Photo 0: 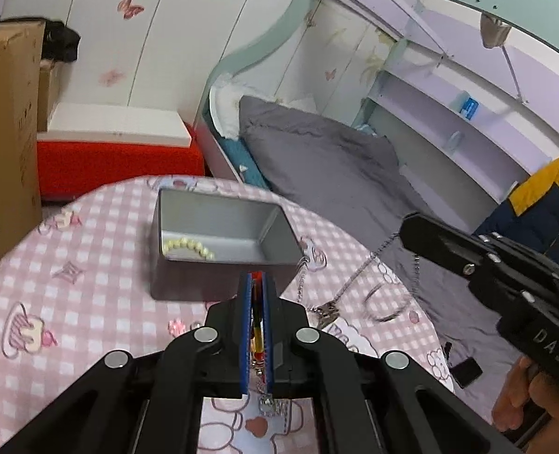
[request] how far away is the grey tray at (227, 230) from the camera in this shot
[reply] 0.343 metres
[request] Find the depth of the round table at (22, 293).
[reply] 0.176 metres
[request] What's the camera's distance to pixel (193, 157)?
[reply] 1.179 metres
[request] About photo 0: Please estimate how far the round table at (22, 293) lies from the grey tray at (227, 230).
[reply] 0.243 metres
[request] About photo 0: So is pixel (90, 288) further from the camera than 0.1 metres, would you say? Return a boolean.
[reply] true
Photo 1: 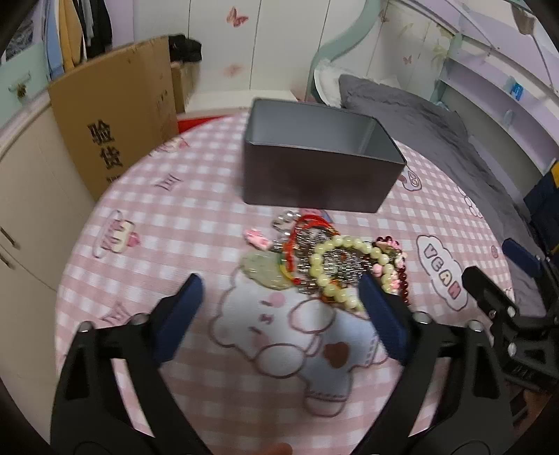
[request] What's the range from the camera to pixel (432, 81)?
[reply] 1.202 metres
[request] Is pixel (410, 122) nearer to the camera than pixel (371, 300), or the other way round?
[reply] pixel (371, 300)
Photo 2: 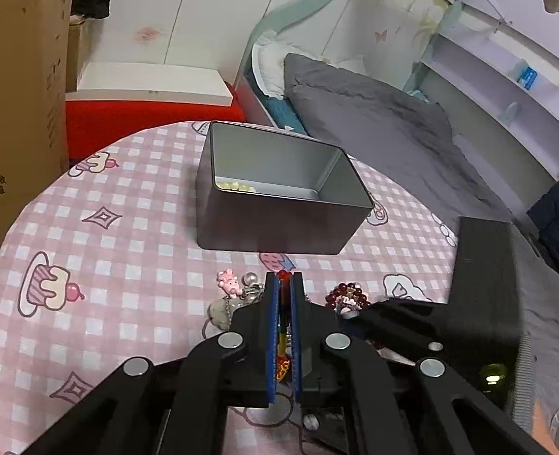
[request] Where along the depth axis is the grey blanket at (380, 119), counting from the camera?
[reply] 1.193 metres
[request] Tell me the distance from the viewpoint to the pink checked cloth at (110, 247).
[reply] 0.211 metres
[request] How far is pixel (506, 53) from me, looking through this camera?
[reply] 1.130 metres
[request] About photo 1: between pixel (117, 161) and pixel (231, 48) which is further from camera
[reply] pixel (231, 48)
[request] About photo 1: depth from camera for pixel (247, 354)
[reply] 0.120 metres
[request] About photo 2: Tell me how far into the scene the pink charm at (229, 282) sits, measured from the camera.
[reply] 0.230 metres
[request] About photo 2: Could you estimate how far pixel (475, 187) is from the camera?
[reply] 1.115 metres
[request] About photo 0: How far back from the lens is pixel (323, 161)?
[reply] 1.224 metres
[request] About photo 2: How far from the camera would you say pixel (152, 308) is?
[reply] 0.196 metres
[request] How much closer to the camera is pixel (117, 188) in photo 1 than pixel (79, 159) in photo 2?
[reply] 0.804 metres
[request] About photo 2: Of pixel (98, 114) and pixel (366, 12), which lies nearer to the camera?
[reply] pixel (98, 114)
